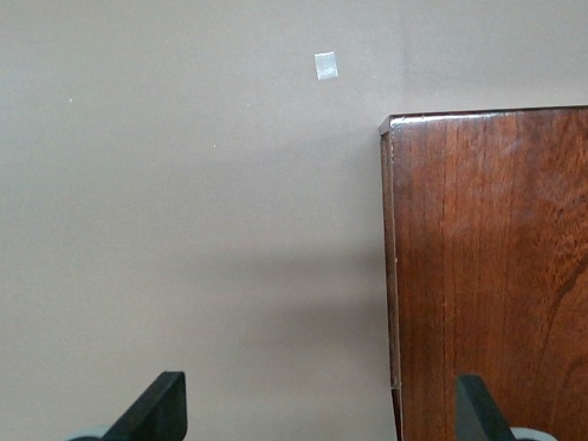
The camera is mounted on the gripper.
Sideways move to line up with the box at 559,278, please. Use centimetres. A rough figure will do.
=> right by 18
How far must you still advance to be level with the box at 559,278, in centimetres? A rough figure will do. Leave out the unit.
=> 20
